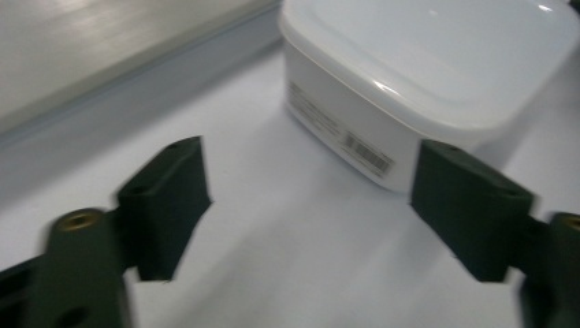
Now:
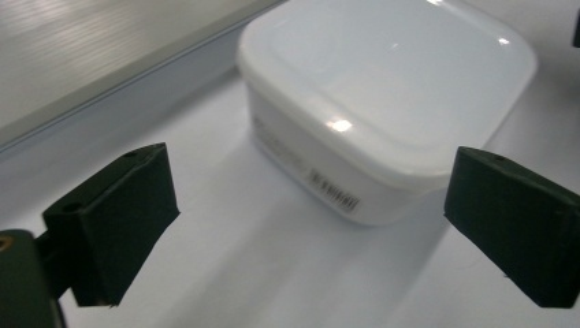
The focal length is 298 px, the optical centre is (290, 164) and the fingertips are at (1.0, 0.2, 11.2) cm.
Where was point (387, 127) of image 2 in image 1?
[428, 85]
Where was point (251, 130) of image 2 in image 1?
[285, 100]
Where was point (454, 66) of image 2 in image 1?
[494, 32]
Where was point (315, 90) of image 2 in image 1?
[357, 51]
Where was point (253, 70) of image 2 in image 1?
[297, 33]
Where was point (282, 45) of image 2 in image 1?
[324, 12]
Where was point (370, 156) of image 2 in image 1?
[411, 110]
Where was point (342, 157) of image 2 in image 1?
[382, 113]
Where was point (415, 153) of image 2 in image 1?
[456, 108]
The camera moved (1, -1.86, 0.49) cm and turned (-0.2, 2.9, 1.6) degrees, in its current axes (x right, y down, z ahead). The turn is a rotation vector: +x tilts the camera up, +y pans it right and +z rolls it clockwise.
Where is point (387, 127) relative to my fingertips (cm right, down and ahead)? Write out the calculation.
Match in image 1: (428, 85)
Lens distortion: small
Without the rotation = (428, 85) rotated by (0.2, -2.9, -1.6) degrees = (408, 82)
Disparity in y = 82 - 127 = -45 px
Pixels from centre = 82 - 164 = -82 px
Depth = (focal length * move down - pixels from centre * move ahead) / disparity = (298 * (-1.86) - (-82) * 0.49) / (-45) = (-554.28 - (-40.18)) / (-45) = -514.1 / (-45) = 11.4 cm
Right of the camera = (x - centre x) * depth / focal length = (387 - 290) * 11.4 / 298 = 3.7 cm
Down from the camera = (y - centre y) * depth / focal length = (127 - 164) * 11.4 / 298 = -1.4 cm
Offset = (right, down, depth) - fingertips = (3.7, -1.4, 11.4) - (1.0, 0.2, 11.2) = (2.7, -1.6, 0.2) cm
Is that point where the fingertips would close? maybe
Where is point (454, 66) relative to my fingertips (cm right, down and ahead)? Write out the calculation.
Match in image 1: (494, 32)
Lens distortion: small
Without the rotation = (494, 32) rotated by (0.2, -2.9, -1.6) degrees = (469, 30)
Disparity in y = 30 - 66 = -36 px
Pixels from centre = 30 - 164 = -134 px
Depth = (focal length * move down - pixels from centre * move ahead) / disparity = (298 * (-1.86) - (-134) * 0.49) / (-36) = (-554.28 - (-65.66)) / (-36) = -488.62 / (-36) = 13.6 cm
Right of the camera = (x - centre x) * depth / focal length = (454 - 290) * 13.6 / 298 = 7.5 cm
Down from the camera = (y - centre y) * depth / focal length = (66 - 164) * 13.6 / 298 = -4.5 cm
Offset = (right, down, depth) - fingertips = (7.5, -4.5, 13.6) - (1.0, 0.2, 11.2) = (6.5, -4.7, 2.4) cm
Is that point where the fingertips would close? no
